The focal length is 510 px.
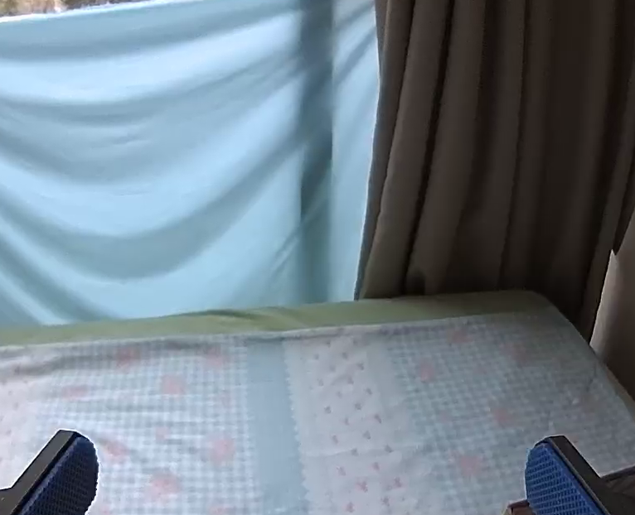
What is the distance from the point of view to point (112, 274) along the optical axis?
1153 mm

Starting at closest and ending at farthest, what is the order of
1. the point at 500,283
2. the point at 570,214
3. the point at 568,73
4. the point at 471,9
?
the point at 471,9 → the point at 568,73 → the point at 570,214 → the point at 500,283

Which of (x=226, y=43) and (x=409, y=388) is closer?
(x=409, y=388)

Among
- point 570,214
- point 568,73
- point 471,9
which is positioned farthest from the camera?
point 570,214

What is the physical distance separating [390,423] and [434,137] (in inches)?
20.42

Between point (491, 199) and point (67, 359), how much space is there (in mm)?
881

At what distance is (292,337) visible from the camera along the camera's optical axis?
0.917m

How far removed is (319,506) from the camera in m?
0.618

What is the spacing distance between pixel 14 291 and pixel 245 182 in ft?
2.139

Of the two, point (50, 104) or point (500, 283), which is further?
point (500, 283)

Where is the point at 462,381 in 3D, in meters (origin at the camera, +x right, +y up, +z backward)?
(0.243, -0.205, -0.817)

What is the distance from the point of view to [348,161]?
44.20 inches

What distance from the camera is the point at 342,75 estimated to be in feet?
3.403

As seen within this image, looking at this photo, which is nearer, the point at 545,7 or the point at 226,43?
the point at 545,7

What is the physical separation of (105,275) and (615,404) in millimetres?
1114

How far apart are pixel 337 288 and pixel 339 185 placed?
0.886ft

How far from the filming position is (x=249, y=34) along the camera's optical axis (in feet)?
3.170

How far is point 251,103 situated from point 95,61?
34.4 cm

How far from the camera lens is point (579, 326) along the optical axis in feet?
3.508

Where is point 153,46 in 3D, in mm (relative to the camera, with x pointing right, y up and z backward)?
(-330, 434, -944)

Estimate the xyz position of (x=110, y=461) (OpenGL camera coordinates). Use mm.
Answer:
(-305, -296, -665)

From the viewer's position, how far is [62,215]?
106.8cm

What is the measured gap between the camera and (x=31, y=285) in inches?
44.43
